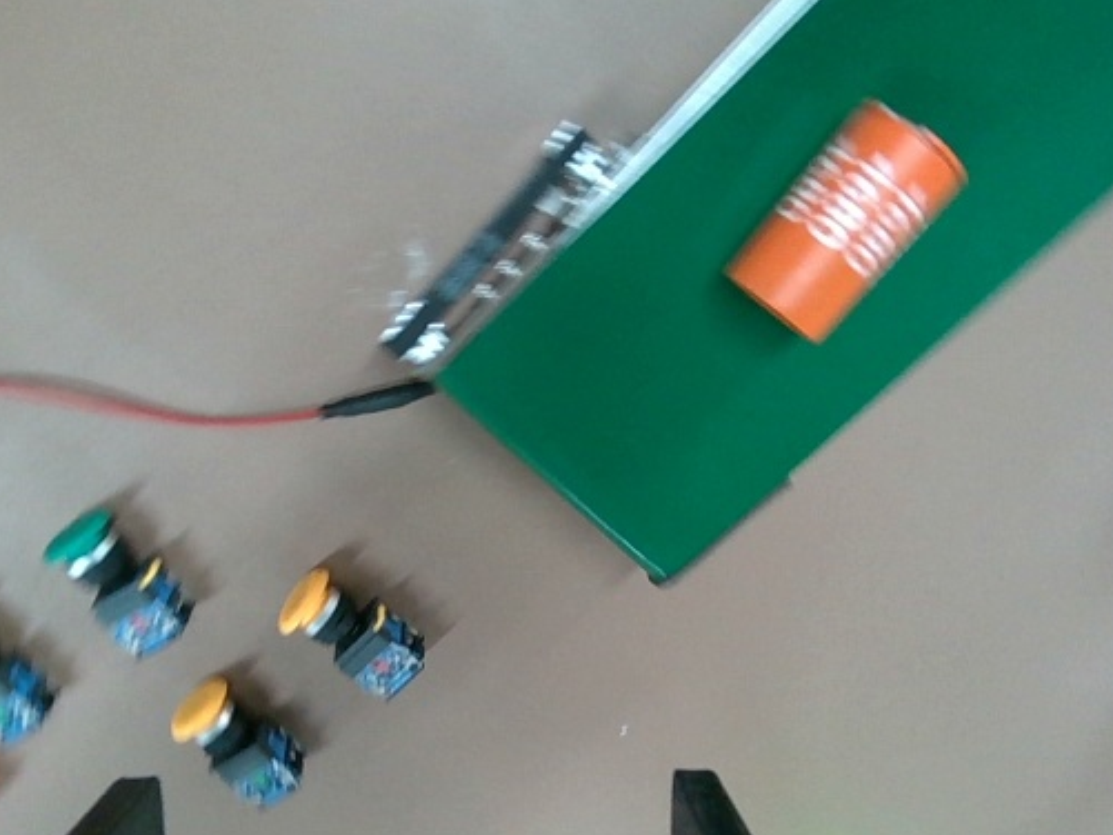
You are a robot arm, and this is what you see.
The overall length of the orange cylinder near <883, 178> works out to 84 mm.
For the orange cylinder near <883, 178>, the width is 50 mm.
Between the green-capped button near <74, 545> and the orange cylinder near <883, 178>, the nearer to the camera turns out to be the orange cylinder.
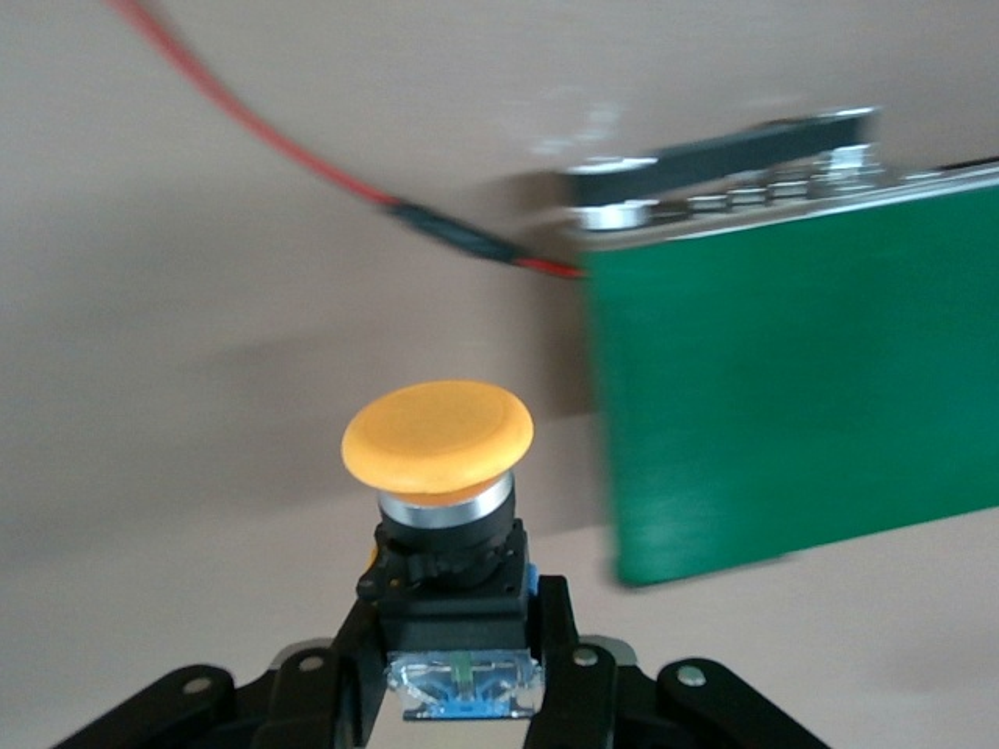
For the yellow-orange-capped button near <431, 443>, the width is 39 mm.
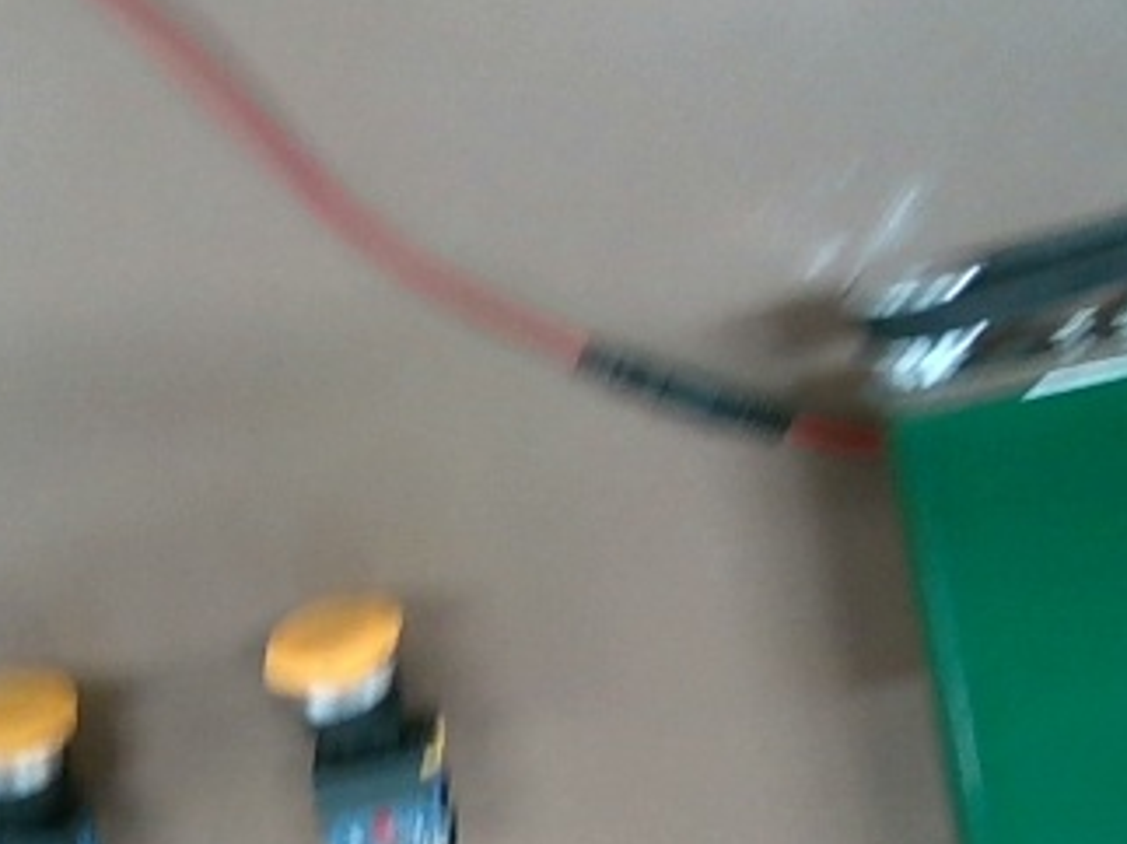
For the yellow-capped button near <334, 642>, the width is 37 mm.
